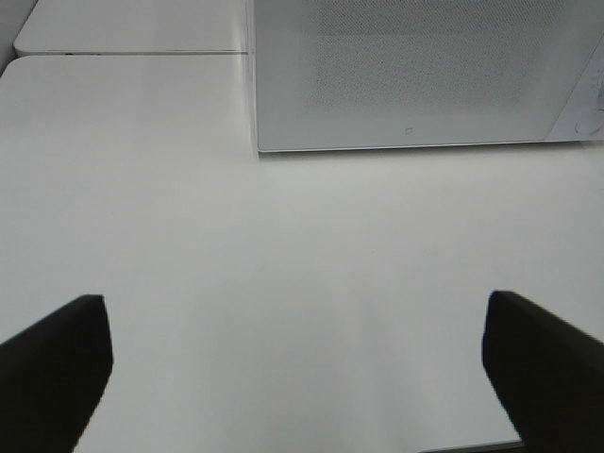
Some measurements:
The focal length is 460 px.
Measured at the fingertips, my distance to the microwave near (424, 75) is 413 mm.
